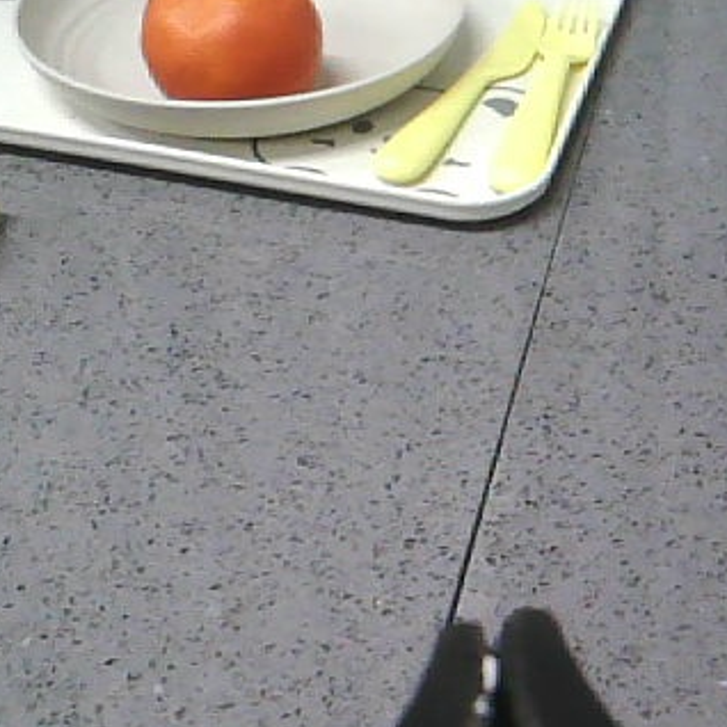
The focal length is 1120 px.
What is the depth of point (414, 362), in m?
0.38
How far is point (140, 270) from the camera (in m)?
0.41
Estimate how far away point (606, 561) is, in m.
0.32
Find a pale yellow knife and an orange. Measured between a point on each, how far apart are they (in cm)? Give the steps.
Pale yellow knife: pixel (421, 140), depth: about 46.5 cm
Orange: pixel (229, 26), depth: about 44.0 cm
Offset across the image: about 8.2 cm
Depth offset = 46.5 - 44.0 = 2.5 cm
Distance = sqrt(offset across the image^2 + depth offset^2) = sqrt(8.2^2 + 2.5^2) = 8.6 cm
